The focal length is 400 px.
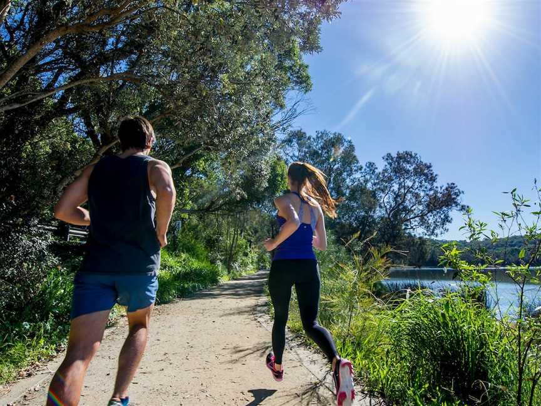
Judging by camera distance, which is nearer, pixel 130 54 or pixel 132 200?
pixel 132 200

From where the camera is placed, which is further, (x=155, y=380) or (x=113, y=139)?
(x=113, y=139)

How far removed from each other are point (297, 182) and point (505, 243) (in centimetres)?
166

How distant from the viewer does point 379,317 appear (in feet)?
14.7

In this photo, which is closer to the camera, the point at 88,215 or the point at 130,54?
the point at 88,215

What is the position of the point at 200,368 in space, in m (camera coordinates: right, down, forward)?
(-0.75, 1.78, 4.32)

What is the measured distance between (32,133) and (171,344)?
13.9 ft

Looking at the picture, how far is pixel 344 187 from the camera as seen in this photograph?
3231cm

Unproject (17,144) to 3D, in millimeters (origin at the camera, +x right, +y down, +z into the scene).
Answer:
(-3995, -926, 6336)

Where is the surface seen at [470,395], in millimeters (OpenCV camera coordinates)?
(1448, 1389, 2900)

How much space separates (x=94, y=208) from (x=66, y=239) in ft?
28.9

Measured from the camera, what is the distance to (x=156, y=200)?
7.16ft

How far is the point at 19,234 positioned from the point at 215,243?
1951cm

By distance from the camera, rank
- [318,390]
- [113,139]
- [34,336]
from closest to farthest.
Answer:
[318,390]
[34,336]
[113,139]

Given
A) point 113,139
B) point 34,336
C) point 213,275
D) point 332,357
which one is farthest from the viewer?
point 213,275

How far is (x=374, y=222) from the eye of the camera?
3312 centimetres

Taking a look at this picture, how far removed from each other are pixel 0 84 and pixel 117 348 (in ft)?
11.6

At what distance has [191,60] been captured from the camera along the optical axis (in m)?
6.39

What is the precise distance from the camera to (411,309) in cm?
371

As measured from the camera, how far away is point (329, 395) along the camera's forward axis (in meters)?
3.37

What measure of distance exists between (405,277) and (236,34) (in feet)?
24.1

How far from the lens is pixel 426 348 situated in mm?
3203

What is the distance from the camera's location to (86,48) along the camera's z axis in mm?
7590
